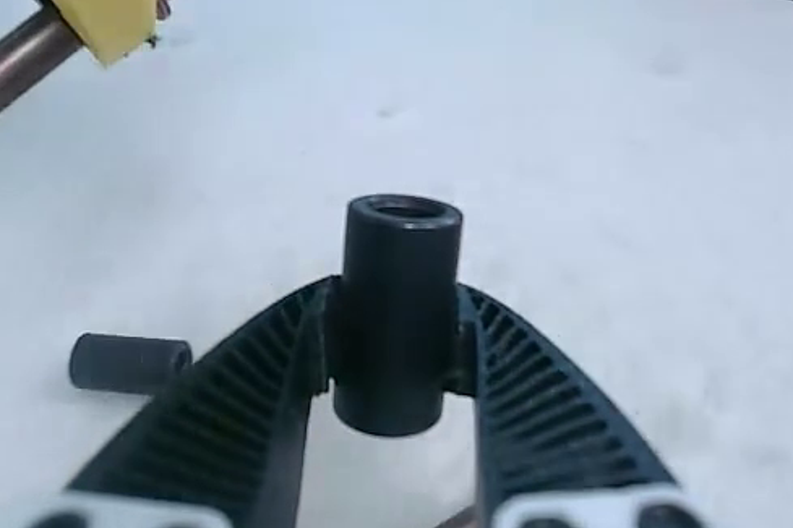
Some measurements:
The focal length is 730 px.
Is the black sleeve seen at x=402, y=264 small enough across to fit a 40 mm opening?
yes
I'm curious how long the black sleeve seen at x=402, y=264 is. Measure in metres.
0.042 m
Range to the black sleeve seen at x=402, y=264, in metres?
0.119 m
